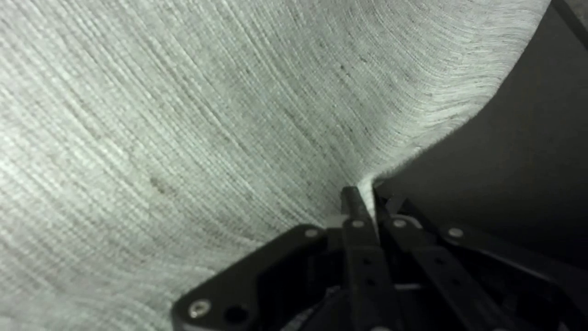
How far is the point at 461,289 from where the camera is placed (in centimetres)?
8.5

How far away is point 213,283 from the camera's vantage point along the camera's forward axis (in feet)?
0.31

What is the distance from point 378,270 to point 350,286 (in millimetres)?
11

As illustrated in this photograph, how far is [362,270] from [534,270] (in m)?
0.05

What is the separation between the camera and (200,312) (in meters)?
0.09

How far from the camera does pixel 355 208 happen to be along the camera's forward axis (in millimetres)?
141

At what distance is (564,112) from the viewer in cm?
147.2

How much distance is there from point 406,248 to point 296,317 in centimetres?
4.3

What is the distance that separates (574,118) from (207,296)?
1.86 meters

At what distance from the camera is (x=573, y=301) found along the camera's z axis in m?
0.09

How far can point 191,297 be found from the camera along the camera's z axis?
0.295ft

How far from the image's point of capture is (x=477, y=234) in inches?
4.60

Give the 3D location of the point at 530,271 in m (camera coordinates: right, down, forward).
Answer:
(0.069, 0.031, 0.099)

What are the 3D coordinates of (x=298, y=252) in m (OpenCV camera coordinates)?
(0.001, 0.028, 0.109)

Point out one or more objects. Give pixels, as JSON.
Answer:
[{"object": "curtain", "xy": [206, 114]}]

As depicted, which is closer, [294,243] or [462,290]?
[462,290]
